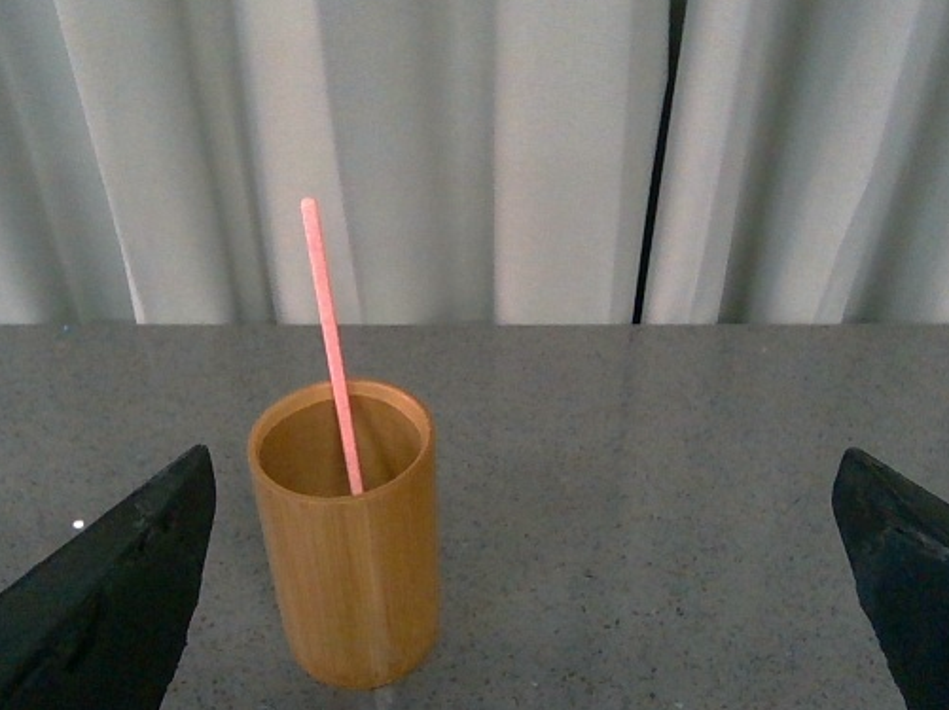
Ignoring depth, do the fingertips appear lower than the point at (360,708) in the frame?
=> No.
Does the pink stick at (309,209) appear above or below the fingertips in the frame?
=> Above.
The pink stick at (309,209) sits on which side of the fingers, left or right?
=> Left.
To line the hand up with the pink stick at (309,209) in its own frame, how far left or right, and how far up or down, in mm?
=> Left by 73 mm, down by 69 mm.
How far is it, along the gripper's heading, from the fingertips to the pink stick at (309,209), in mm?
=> Around 248 mm.
